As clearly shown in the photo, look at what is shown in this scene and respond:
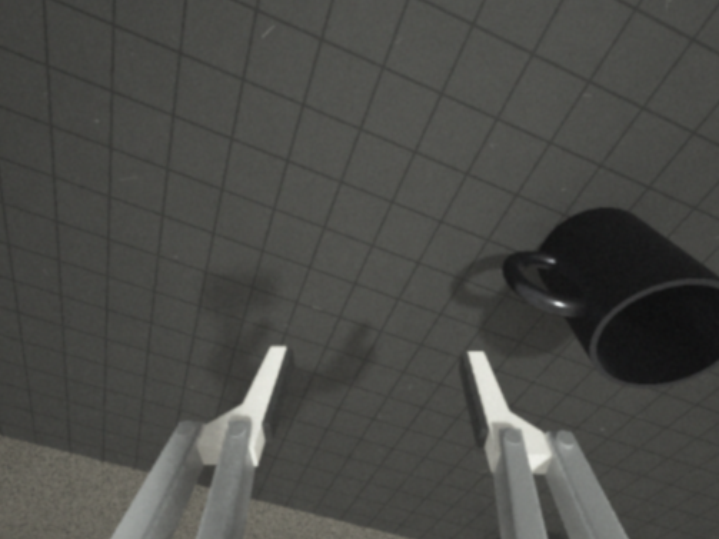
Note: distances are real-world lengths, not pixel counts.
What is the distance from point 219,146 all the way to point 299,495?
1.301ft

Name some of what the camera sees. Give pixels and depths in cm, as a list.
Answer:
- mug [619,273]: 17.0 cm

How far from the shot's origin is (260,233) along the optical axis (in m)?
0.250

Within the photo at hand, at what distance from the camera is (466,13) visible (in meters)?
0.169

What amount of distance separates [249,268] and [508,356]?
8.41 inches

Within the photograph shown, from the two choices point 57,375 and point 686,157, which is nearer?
point 686,157

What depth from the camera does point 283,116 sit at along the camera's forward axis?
0.673 feet

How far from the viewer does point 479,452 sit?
1.192ft

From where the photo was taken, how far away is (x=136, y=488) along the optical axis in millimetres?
2176

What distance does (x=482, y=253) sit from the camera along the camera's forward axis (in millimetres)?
242

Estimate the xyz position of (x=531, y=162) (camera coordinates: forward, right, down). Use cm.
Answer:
(20.5, 10.2, -6.4)

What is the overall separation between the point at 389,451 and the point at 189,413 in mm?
199

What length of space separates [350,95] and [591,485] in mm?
194

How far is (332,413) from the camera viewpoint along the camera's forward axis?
35.0 centimetres

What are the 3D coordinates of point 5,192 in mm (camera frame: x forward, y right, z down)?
(251, -235, -53)

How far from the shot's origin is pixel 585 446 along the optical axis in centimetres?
34.5
